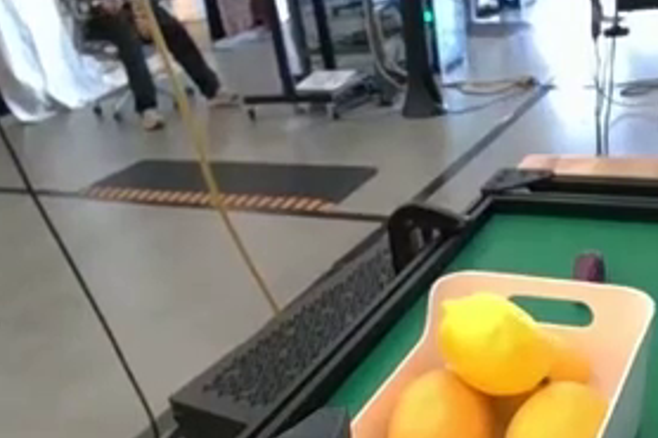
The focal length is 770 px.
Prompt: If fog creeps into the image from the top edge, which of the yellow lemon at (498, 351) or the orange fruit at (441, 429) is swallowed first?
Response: the yellow lemon

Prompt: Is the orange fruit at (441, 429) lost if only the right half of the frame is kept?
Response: no

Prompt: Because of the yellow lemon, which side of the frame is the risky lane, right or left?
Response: right

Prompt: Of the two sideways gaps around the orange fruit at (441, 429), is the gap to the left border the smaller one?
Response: no

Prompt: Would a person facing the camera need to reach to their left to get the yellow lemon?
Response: yes

